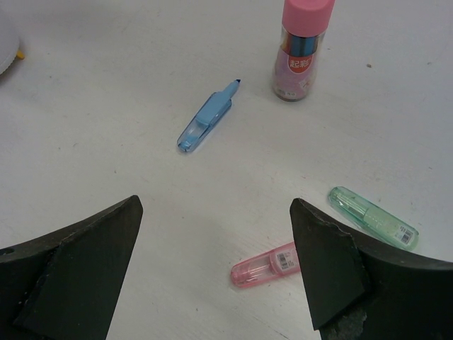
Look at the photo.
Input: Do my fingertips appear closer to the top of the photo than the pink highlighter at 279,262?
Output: Yes.
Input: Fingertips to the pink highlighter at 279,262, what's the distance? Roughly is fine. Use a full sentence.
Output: The pink highlighter at 279,262 lies roughly 126 mm from the fingertips.
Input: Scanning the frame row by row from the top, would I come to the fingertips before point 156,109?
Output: No.
